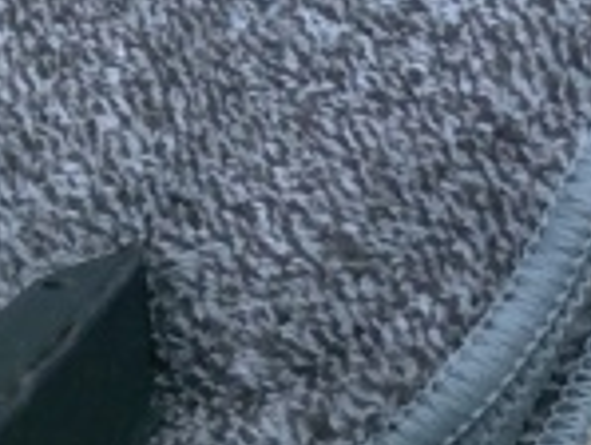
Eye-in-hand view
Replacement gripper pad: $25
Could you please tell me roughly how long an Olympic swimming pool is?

About 50 metres

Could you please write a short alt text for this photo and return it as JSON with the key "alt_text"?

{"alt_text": "Blurry close-up of a speckled grey textile surface with a dark angular shape and a curved, stitched edge"}

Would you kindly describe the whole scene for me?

The photo is a slightly blurry close-up of a mottled grey, carpet-like surface. A dark, pointed shape, probably part of the gripper, enters from the lower left. In the lower right, a smooth blue-grey band with stitching along it curves out of view.

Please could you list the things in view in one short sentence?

There is a speckled grey textile surface, a dark pointed piece that is probably a gripper finger, and a blue-grey stitched band.

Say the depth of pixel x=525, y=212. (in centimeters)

8.8 cm

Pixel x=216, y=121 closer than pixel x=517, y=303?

No

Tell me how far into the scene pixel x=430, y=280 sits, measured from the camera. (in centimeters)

9.0 cm

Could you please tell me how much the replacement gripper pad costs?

$25

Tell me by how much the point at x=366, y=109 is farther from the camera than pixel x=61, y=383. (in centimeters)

2.9 cm

